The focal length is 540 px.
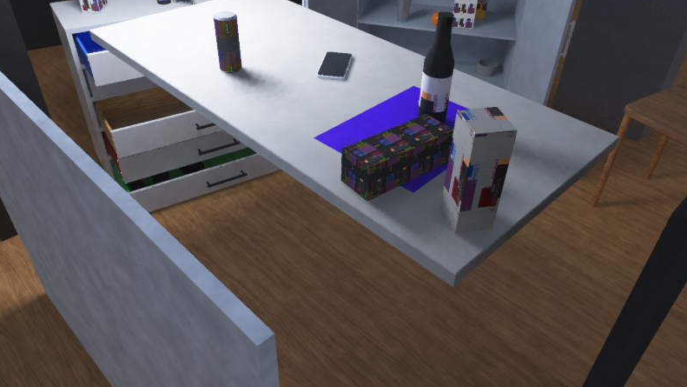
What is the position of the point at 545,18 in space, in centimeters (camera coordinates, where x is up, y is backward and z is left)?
(65.3, -199.1, -75.8)

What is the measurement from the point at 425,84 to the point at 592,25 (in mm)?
1887

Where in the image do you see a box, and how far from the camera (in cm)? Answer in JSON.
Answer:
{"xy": [395, 156], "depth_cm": 91.0}

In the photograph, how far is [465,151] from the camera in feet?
2.595

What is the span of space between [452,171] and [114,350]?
83.9cm

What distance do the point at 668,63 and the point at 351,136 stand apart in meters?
1.980

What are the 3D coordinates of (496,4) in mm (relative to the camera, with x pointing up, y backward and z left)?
(872, -2468, -708)

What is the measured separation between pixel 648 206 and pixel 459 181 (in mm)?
1778

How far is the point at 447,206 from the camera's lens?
34.86 inches

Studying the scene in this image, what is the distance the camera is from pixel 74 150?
724 millimetres

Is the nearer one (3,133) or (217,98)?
(3,133)

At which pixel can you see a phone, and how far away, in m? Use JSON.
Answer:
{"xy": [334, 65], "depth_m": 1.331}

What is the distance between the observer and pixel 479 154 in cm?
77.5

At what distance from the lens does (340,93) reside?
123.4cm

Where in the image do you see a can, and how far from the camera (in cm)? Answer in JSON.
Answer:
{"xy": [227, 41], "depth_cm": 125.0}

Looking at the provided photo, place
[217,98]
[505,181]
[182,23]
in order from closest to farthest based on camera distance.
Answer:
[505,181] < [217,98] < [182,23]

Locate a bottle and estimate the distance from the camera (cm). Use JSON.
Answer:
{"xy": [438, 71], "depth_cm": 104.0}

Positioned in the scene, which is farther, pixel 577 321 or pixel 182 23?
pixel 577 321

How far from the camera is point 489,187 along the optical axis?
819 millimetres

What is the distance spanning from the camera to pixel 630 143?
8.568 ft

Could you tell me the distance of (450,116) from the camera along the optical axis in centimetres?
116.1
